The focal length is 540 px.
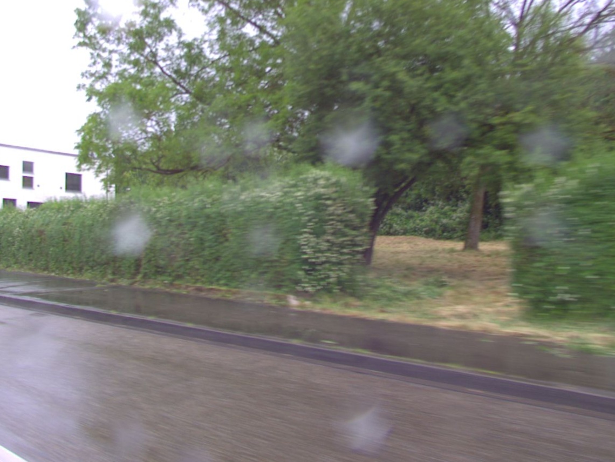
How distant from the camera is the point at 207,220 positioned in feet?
40.0

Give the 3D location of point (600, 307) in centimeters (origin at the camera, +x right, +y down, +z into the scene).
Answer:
(381, 98, 744)

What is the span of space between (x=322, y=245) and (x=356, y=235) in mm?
779

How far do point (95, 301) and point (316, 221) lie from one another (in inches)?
356

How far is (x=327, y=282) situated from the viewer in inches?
401

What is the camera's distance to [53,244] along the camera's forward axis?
58.4 ft

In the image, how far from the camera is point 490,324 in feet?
29.8

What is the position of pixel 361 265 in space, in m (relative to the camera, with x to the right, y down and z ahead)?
(1.07, 0.68, 10.99)

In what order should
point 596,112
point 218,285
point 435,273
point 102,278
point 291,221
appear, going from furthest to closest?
point 435,273 → point 102,278 → point 596,112 → point 218,285 → point 291,221

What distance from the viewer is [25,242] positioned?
19.8 m

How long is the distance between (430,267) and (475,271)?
2.13 m

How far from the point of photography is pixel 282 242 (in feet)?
34.4

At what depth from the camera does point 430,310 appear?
10995mm

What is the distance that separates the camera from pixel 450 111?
13341 millimetres

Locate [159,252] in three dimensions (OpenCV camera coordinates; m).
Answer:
(-3.74, 0.52, 13.27)

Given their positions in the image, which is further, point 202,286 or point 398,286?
point 398,286

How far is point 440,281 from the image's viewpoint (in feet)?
47.3

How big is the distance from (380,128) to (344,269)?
418 cm

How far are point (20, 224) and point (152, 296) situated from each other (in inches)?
446

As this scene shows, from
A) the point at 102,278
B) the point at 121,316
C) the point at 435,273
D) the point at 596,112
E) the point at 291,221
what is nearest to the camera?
the point at 291,221

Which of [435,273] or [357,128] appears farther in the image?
[435,273]

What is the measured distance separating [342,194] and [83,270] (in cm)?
989

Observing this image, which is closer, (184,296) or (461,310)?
(461,310)
